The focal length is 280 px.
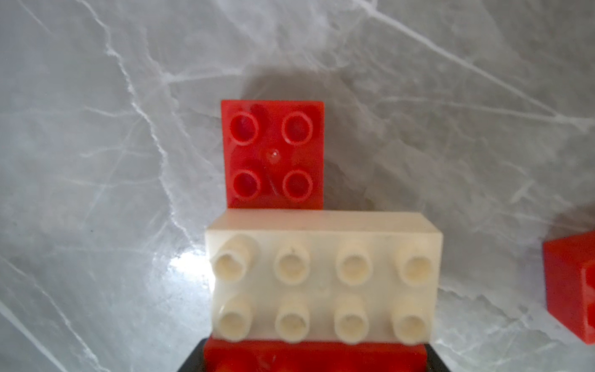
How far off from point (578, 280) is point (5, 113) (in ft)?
0.717

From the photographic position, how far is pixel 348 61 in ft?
0.335

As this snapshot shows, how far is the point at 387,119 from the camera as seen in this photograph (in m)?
0.105

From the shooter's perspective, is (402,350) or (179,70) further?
(179,70)

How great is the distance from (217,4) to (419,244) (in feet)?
0.324

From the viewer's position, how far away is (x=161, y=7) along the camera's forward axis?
0.340 feet

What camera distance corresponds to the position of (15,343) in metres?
0.136

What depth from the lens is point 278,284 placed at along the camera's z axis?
78 millimetres

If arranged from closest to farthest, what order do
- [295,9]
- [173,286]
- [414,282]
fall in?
[414,282]
[295,9]
[173,286]

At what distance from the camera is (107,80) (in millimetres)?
110

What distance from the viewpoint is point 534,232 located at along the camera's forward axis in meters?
0.108

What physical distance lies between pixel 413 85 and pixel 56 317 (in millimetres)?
176

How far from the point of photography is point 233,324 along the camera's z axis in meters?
0.080

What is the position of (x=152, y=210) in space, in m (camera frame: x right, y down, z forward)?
(-0.058, 0.009, 0.119)

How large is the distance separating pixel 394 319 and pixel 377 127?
2.47 inches

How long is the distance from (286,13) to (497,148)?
0.090 m

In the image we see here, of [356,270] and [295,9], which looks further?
[295,9]

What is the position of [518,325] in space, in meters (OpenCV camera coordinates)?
(0.098, 0.057, 0.117)

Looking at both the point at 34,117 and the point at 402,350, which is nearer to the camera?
the point at 402,350

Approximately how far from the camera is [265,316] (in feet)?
0.261

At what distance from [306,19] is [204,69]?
0.040 m

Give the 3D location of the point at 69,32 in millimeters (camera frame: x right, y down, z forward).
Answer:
(-80, -50, 108)

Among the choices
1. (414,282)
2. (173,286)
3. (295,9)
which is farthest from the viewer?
(173,286)
